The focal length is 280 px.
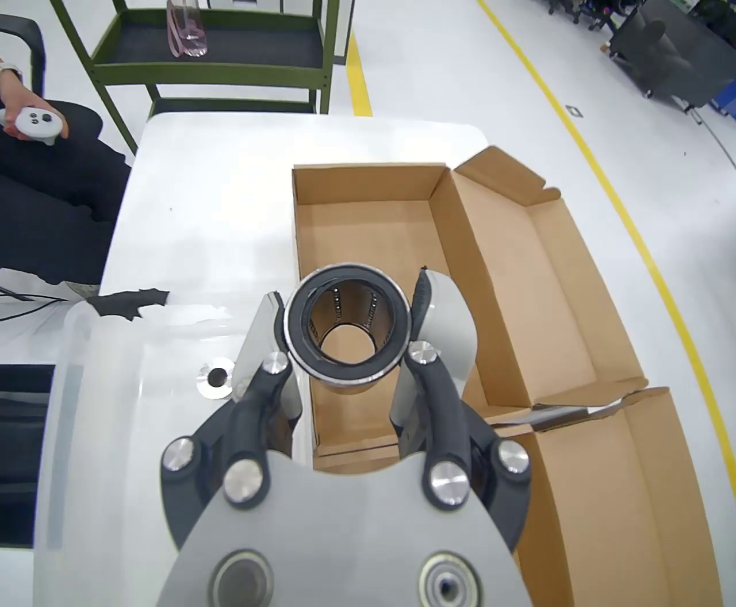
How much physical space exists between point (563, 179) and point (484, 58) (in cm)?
110.3

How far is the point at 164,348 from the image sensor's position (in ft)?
0.997

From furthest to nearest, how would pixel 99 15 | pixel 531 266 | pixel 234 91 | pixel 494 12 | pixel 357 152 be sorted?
pixel 494 12, pixel 99 15, pixel 234 91, pixel 357 152, pixel 531 266

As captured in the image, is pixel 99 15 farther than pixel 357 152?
Yes

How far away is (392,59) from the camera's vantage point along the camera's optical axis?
163.3cm

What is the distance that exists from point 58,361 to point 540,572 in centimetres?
46.8

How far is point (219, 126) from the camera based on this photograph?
1.434 ft

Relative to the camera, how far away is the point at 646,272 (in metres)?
1.208

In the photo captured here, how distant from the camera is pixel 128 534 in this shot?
235 millimetres

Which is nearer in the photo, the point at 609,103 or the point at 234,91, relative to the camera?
the point at 234,91

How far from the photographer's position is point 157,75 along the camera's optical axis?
0.683 metres

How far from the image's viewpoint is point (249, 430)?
0.223 feet

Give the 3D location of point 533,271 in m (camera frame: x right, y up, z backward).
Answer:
(0.246, 0.027, -0.377)

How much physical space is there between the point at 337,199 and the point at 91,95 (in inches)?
66.92

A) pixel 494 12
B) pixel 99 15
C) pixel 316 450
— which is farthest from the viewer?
pixel 494 12

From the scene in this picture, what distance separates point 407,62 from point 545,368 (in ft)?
6.605

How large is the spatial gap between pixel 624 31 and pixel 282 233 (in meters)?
3.701

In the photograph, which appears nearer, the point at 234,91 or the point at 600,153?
the point at 234,91

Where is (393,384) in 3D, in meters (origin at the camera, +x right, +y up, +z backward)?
(0.039, -0.107, -0.315)

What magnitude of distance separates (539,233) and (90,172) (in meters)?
0.798

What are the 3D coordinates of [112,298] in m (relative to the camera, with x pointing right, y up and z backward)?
(-0.204, -0.006, -0.221)

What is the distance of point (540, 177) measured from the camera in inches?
16.06

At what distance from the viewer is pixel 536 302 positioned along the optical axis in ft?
1.128
